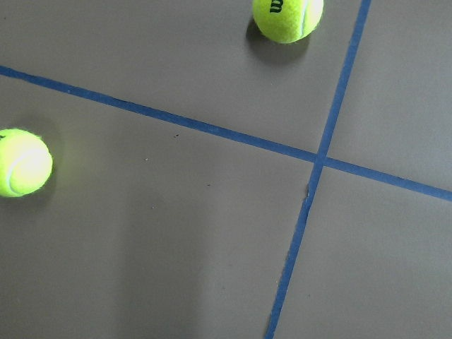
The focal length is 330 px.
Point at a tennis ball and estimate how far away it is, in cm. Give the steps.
Position in the image: (25, 158)
Edges: (26, 131), (26, 193)
Size in the image = 193 − 131 = 62 px
True size ≈ 6.2 cm
Depth = focal length × true size ÷ size in the image = 330 × 6.2 ÷ 62 = 33.0 cm
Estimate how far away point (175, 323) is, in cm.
36.2
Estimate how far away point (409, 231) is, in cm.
35.3
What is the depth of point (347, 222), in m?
0.355
